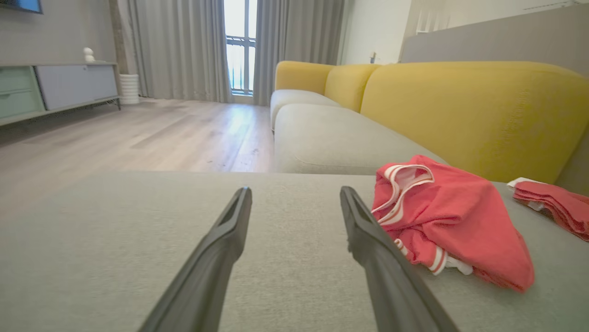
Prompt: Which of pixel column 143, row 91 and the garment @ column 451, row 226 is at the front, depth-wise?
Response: The garment @ column 451, row 226 is nearer the lens.

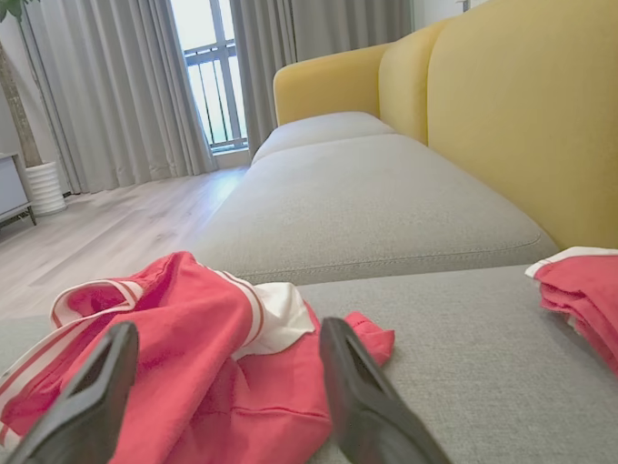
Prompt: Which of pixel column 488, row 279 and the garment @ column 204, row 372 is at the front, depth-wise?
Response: The garment @ column 204, row 372 is nearer the lens.

